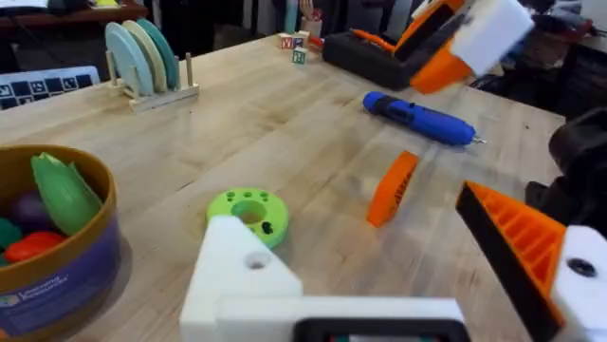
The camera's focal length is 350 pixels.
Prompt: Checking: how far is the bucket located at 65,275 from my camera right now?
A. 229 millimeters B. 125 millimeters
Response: A. 229 millimeters

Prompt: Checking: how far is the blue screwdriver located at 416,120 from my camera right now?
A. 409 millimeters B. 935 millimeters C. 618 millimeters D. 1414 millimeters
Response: C. 618 millimeters

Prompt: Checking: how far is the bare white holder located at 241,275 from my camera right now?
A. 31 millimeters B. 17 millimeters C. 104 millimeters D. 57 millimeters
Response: C. 104 millimeters

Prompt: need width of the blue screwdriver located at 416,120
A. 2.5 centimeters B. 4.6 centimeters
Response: B. 4.6 centimeters

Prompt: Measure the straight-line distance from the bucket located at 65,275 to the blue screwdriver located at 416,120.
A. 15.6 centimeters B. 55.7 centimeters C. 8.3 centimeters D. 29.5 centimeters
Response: B. 55.7 centimeters

